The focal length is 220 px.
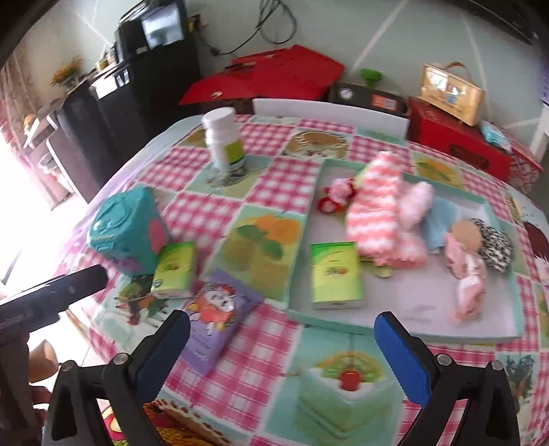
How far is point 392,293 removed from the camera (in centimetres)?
19.4

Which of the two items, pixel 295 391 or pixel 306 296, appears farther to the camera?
pixel 306 296

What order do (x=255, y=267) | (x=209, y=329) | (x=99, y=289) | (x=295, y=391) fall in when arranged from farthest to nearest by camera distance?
1. (x=255, y=267)
2. (x=209, y=329)
3. (x=295, y=391)
4. (x=99, y=289)

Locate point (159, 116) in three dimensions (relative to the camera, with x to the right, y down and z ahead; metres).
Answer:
(-0.429, -0.408, 0.682)

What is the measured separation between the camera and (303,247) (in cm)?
24.3

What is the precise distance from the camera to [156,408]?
13.5 cm

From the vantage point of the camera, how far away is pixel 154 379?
5.9 cm

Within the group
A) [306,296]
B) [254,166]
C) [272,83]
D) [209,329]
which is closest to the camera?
[209,329]

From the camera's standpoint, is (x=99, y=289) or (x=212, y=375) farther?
(x=212, y=375)

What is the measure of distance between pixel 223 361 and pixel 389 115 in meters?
0.563

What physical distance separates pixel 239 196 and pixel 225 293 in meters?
0.155

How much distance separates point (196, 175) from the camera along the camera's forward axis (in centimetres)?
37.1

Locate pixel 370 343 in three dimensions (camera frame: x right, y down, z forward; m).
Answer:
(0.089, 0.109, 0.168)

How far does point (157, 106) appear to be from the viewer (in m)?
0.649

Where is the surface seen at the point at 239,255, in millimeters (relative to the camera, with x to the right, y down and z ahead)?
(-40, 37, 250)

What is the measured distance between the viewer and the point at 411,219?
0.698ft

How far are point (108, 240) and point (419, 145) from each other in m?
0.563

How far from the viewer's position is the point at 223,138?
0.317 m

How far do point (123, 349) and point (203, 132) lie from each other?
1.543ft

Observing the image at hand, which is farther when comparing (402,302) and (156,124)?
(156,124)

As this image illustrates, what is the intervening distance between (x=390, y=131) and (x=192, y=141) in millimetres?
463

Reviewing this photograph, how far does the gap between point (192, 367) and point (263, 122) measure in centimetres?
48.6

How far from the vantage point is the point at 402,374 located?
63 mm
